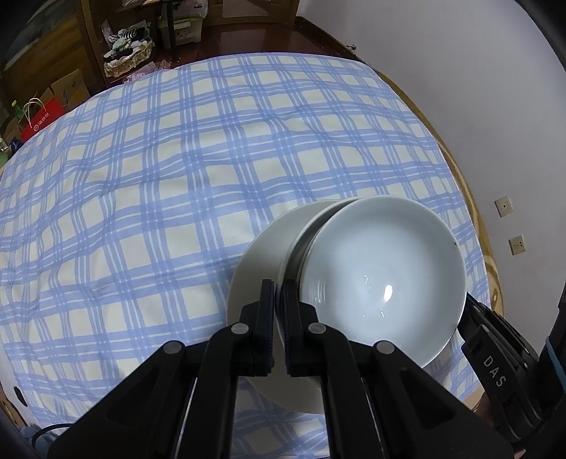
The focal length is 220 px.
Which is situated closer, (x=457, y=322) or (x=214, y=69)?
(x=457, y=322)

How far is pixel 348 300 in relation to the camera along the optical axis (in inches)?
5.20

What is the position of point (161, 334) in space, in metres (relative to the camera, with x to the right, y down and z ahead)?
(-0.107, 0.094, 0.160)

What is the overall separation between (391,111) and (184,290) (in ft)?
1.325

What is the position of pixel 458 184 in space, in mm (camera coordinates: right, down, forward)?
(335, -86, 303)

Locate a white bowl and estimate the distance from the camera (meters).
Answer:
(295, 244), 0.123 meters

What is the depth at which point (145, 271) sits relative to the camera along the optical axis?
0.554 ft

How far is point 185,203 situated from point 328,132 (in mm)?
188

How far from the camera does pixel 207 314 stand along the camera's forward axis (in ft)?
0.566

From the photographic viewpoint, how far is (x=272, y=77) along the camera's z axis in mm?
274

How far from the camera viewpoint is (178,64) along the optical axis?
0.841m

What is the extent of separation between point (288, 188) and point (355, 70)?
0.330 metres

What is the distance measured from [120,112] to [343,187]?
332 mm

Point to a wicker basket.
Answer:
[127, 60]

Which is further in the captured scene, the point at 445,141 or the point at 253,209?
the point at 445,141

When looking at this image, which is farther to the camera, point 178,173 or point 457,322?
point 178,173

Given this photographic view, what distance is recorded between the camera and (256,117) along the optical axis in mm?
246

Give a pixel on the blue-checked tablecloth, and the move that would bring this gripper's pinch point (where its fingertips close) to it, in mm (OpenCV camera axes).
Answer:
(177, 177), offset (-103, -88, 68)

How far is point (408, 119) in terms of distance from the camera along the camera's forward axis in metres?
0.317

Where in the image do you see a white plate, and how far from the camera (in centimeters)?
(253, 272), 15.8 centimeters

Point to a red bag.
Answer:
(39, 120)

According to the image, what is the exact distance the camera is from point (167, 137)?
8.55 inches
